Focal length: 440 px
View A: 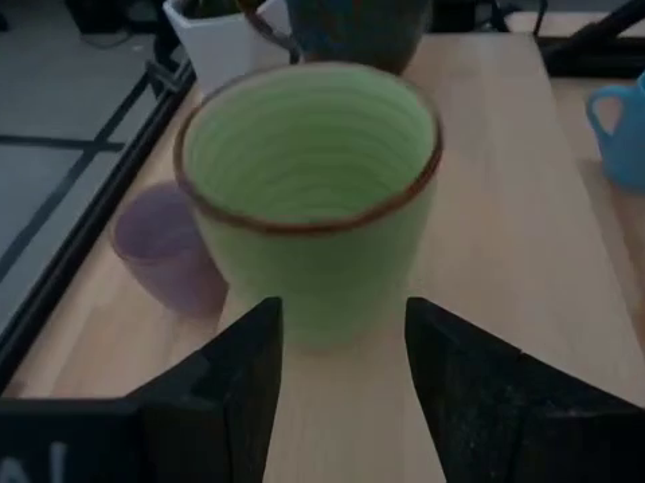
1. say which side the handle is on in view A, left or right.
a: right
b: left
a
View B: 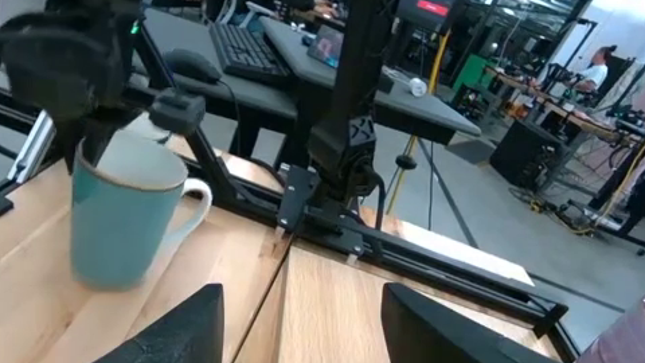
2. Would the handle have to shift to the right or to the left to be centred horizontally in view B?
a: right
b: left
a
